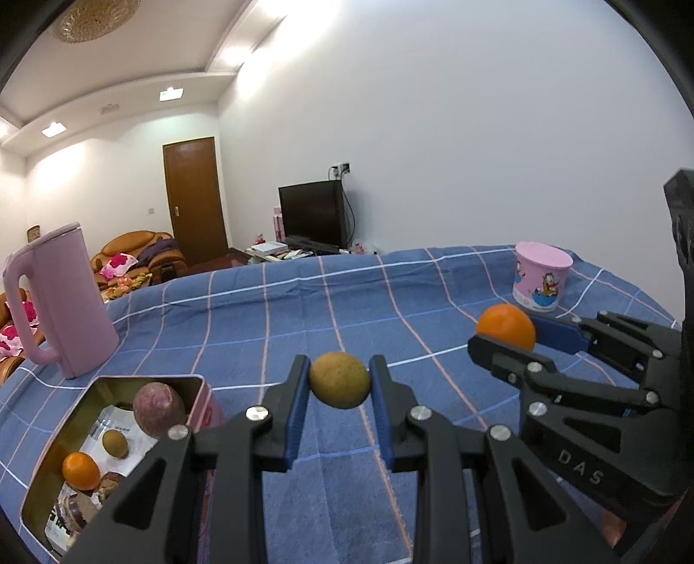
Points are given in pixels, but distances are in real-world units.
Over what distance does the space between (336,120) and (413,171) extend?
0.731 metres

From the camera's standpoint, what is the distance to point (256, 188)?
9.163 ft

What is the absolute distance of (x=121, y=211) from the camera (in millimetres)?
2818

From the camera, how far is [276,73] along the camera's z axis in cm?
180.8

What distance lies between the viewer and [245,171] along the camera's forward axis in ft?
9.683

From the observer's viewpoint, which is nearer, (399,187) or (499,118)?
(499,118)

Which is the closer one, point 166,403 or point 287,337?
point 166,403

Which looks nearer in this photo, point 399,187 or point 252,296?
point 252,296

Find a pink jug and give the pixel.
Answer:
[60,299]

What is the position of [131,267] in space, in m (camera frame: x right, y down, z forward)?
(-2.554, -0.352, 2.504)

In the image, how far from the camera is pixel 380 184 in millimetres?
1424

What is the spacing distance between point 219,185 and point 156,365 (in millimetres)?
4384

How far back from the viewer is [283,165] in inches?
86.52

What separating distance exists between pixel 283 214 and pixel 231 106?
2386mm

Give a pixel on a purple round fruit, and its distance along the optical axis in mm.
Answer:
(158, 407), 160 mm

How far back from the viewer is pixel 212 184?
371.9cm

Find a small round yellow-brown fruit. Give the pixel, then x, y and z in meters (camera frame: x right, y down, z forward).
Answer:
(340, 380), at (0.001, 0.034, 0.104)

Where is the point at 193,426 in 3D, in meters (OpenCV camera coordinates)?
(-0.100, 0.089, 0.146)

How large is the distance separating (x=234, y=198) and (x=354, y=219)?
2.637 meters

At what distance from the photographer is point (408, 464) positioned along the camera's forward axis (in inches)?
2.52
